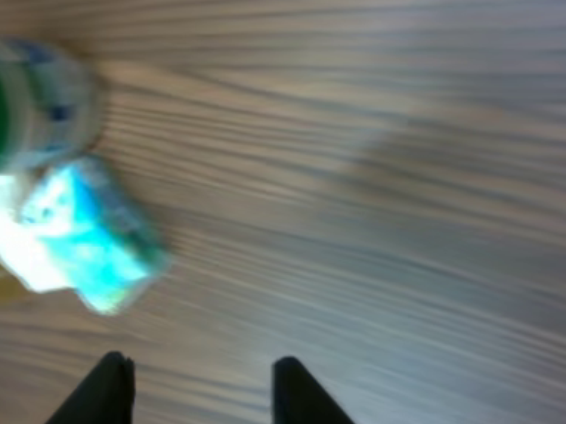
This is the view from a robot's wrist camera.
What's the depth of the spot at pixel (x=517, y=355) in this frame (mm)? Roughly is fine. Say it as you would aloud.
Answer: Two hundred seventeen millimetres.
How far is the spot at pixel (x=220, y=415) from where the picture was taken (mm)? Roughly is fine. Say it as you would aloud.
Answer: Two hundred seventy-nine millimetres.
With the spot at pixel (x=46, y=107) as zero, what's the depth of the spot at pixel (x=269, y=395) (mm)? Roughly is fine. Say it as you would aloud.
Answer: Fifty-seven millimetres.
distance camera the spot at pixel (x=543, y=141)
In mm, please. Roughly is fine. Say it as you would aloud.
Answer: One hundred ninety-three millimetres.
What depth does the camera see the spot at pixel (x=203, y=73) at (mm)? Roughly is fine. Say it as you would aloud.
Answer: Two hundred twenty-five millimetres.
